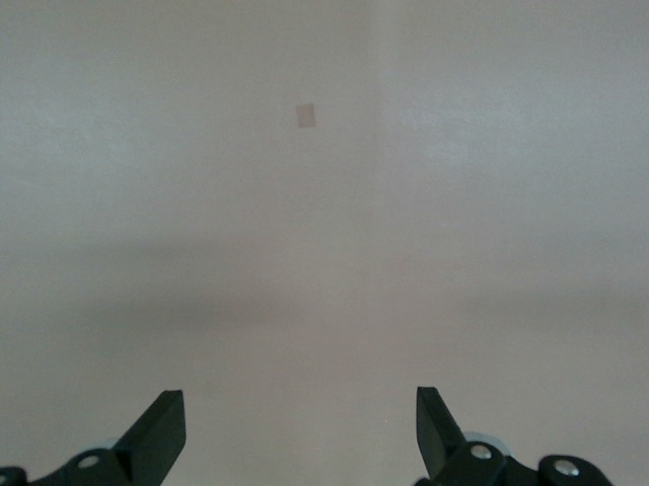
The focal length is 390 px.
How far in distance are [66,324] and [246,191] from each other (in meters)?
0.329

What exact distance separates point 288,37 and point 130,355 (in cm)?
50.1

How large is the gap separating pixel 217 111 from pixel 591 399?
711 mm

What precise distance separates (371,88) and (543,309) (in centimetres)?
40.9

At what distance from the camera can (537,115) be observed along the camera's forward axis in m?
0.535

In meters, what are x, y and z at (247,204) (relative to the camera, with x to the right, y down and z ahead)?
(-0.110, -0.060, 0.545)

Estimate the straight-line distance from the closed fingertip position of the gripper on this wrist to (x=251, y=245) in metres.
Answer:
0.408

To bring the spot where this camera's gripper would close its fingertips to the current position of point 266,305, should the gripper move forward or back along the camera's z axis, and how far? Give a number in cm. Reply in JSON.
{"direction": "forward", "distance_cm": 40.8}

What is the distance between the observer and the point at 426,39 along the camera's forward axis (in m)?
0.513

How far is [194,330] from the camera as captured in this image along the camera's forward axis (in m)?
0.575

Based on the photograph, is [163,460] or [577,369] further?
[577,369]

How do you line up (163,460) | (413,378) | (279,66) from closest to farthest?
(163,460)
(279,66)
(413,378)

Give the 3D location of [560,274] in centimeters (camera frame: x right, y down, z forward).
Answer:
(34.4, 4.1, 57.8)

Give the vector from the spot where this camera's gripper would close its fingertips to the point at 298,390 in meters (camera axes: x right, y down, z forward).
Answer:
(-0.034, 0.156, 0.434)

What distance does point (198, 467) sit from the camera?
616 mm

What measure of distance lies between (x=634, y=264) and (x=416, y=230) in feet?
1.095

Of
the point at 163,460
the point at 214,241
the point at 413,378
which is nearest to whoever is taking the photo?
the point at 163,460

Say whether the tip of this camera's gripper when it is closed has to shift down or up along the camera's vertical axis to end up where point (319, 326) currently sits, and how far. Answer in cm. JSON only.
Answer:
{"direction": "down", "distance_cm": 5.5}

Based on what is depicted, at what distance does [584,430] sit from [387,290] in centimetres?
40.3

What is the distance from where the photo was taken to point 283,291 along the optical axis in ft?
1.867

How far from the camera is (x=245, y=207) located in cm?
54.5

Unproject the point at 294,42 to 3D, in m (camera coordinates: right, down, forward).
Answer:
(-0.043, -0.268, 0.508)

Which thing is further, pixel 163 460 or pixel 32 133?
pixel 32 133

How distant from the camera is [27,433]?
594mm

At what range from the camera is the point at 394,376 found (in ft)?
1.964

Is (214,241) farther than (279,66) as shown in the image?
Yes

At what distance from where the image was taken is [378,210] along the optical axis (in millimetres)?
552
